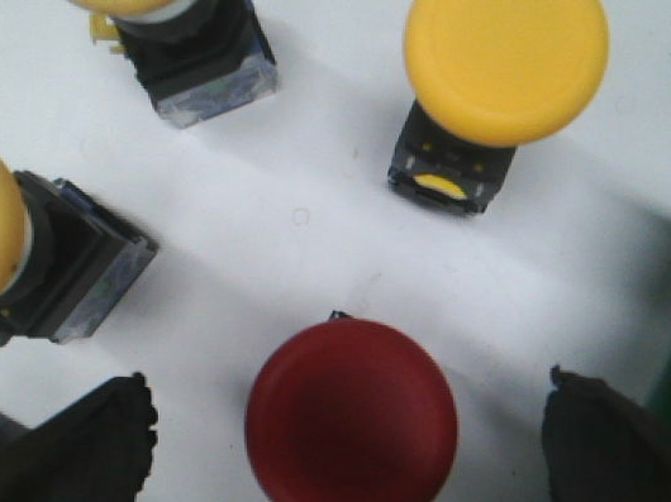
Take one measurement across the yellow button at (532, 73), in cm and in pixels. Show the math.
Real size: about 3.6 cm
Opposite edges: (408, 73), (603, 73)
Apparent size = 603 - 408 = 195 px
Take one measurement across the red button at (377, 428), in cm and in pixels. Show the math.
Real size: about 3.8 cm
Opposite edges: (246, 428), (456, 428)
Apparent size = 456 - 246 = 210 px
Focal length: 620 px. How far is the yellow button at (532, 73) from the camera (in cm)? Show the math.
Depth = focal length * real size / apparent size = 620 * 3.6 / 195 = 11.4 cm
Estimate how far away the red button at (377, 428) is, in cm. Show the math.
Depth = focal length * real size / apparent size = 620 * 3.8 / 210 = 11.2 cm
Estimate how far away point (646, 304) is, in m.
0.18
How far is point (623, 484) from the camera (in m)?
0.09
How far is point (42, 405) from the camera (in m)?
0.18
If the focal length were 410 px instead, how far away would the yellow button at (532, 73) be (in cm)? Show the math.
Depth = focal length * real size / apparent size = 410 * 3.6 / 195 = 7.6 cm
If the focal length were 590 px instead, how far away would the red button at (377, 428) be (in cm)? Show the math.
Depth = focal length * real size / apparent size = 590 * 3.8 / 210 = 10.7 cm
